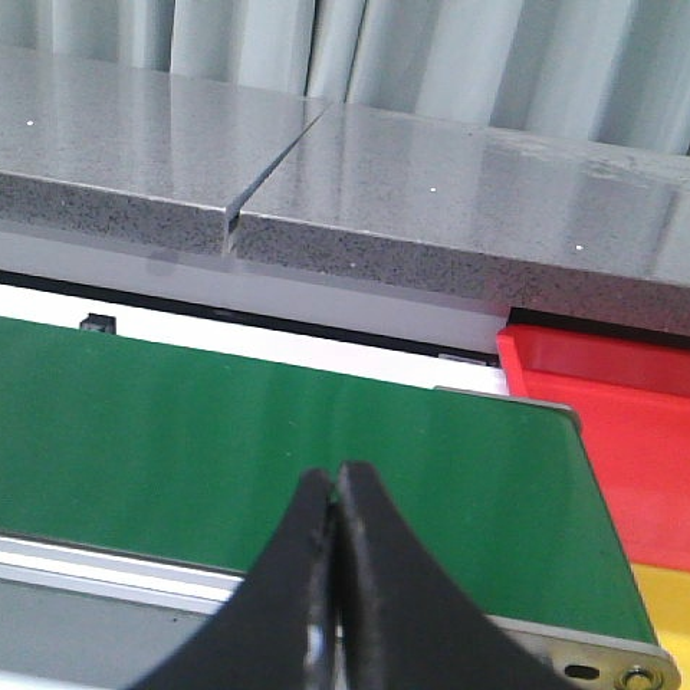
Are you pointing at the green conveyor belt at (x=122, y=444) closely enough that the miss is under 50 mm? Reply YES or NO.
NO
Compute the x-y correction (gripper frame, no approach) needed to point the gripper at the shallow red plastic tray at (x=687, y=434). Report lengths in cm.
24.6 cm right, then 17.0 cm down
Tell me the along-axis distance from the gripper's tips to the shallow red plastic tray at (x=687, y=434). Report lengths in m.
0.333 m
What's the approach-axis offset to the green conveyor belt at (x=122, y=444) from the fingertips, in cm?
16.3 cm
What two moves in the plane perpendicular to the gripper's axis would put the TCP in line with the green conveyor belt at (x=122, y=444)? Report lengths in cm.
8.9 cm left, then 7.8 cm down
